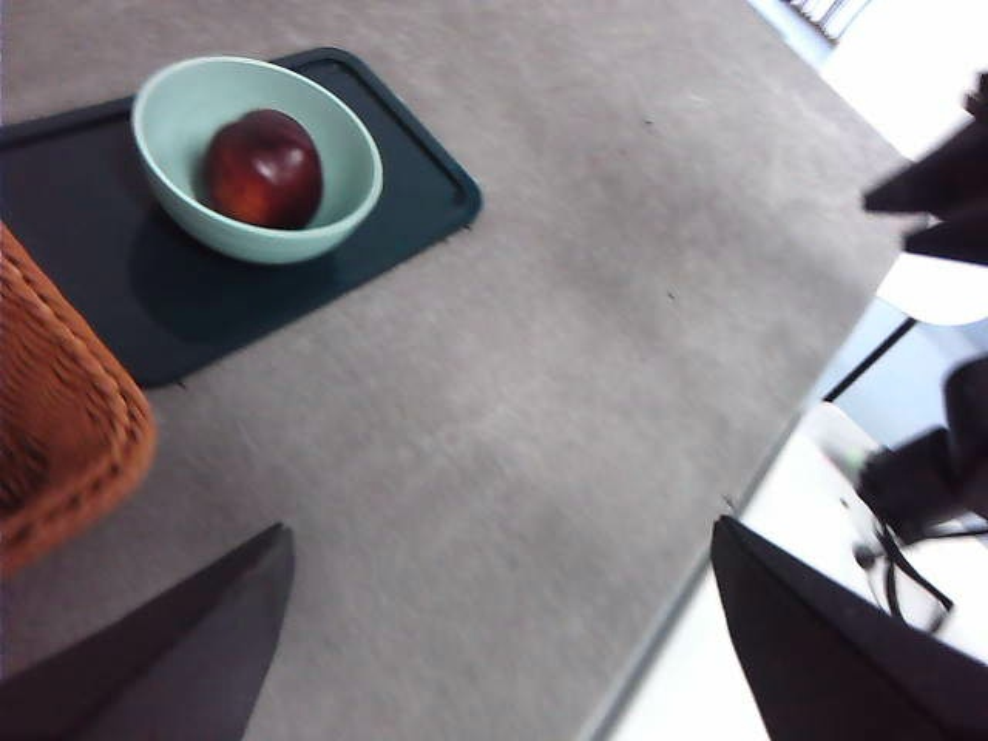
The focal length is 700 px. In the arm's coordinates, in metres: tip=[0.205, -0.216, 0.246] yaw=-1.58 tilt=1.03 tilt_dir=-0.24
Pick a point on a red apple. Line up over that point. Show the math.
Red apple: at (263, 158)
Where the gripper would land: (312, 740)
Error right in the image ≈ -0.077 m
Error up in the image ≈ 0.250 m
Image right, in the arm's axes = (cos(yaw), sin(yaw)) = (cos(-1.58), sin(-1.58)) = (-0.009, -1.000)
Image up, in the arm's axes = (-sin(yaw), cos(yaw)) = (1.000, -0.009)
Move = error right × image right + error up × image up = -0.077 × (-0.009, -1.000) + 0.250 × (1.000, -0.009) = (0.251, 0.075) m
Goal = tip + move = (0.205, -0.216) + (0.251, 0.075) = (0.456, -0.141) m
Length of the move = √(0.251² + 0.075²) = 0.262 m
Lined up before moving (within 0.02 m)? 0.262 ≥ 0.02, so no
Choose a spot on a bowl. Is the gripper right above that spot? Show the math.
Bowl: at (190, 99)
Where the gripper would land: (312, 740)
Error right in the image ≈ -0.122 m
Error up in the image ≈ 0.295 m
Image right, in the arm's axes = (cos(yaw), sin(yaw)) = (cos(-1.58), sin(-1.58)) = (-0.009, -1.000)
Image up, in the arm's axes = (-sin(yaw), cos(yaw)) = (1.000, -0.009)
Move = error right × image right + error up × image up = -0.122 × (-0.009, -1.000) + 0.295 × (1.000, -0.009) = (0.296, 0.119) m
Goal = tip + move = (0.205, -0.216) + (0.296, 0.119) = (0.501, -0.097) m
Length of the move = √(0.296² + 0.119²) = 0.319 m
Lined up (within 0.02 m)? 0.319 ≥ 0.02, so no
